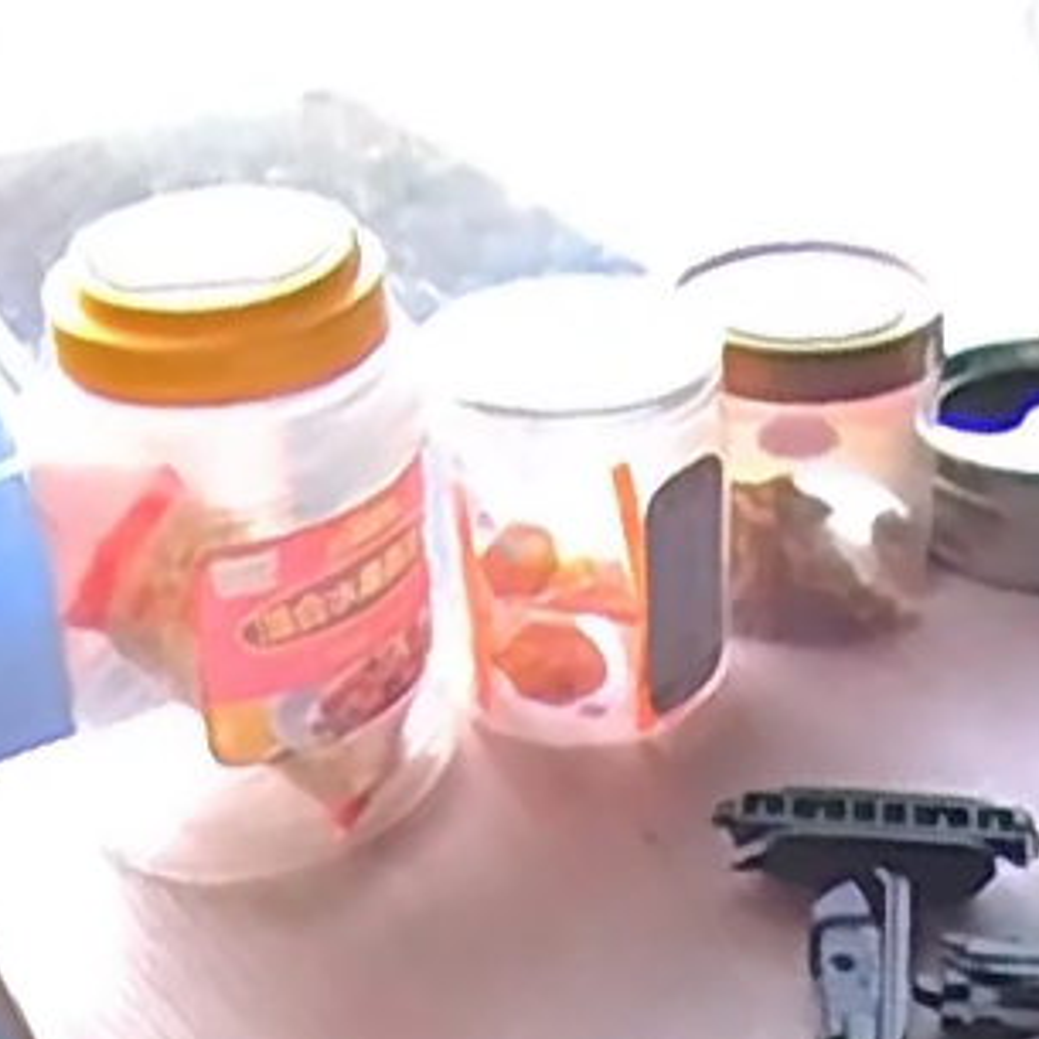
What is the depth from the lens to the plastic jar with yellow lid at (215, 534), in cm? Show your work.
Edge pixels: (179, 193), (304, 870)
Real size across the line of sight ≈ 18.4 cm
Size in pixels = √((304 − 179)² + (870 − 193)²) = 688 px
Focal length ≈ 2010 px
Depth = focal length × real size / size in pixels = 2010 × 18.4 / 688 = 53.8 cm
